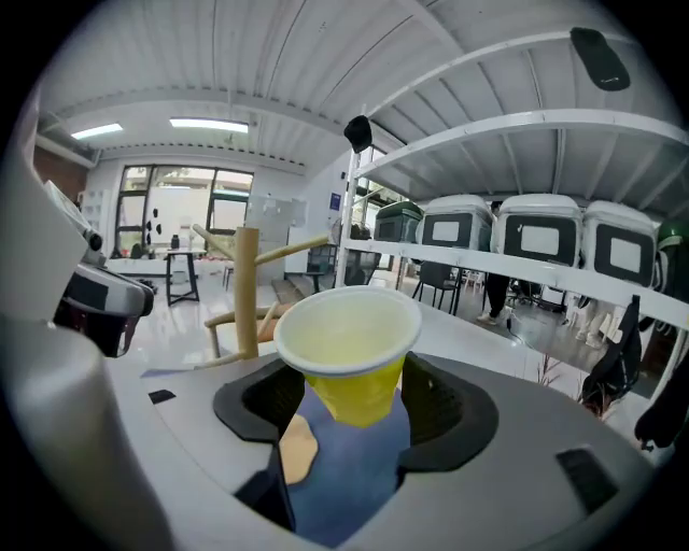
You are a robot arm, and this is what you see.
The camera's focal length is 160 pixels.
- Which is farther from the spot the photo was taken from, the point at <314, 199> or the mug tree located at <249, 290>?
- In terms of distance to the camera, between the point at <314, 199> and the mug tree located at <249, 290> the larger belongs to the point at <314, 199>.
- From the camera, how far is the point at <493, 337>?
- The range from the camera to the point at <493, 337> is 67 cm.
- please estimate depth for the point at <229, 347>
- The point at <229, 347> appears at a camera distance of 93 cm.
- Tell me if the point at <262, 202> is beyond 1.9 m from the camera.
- Yep
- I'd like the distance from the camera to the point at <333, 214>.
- The point at <333, 214> is at a depth of 422 cm.
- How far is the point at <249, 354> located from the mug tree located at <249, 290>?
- The distance of the point at <249, 354> from the mug tree located at <249, 290> is about 7 cm.
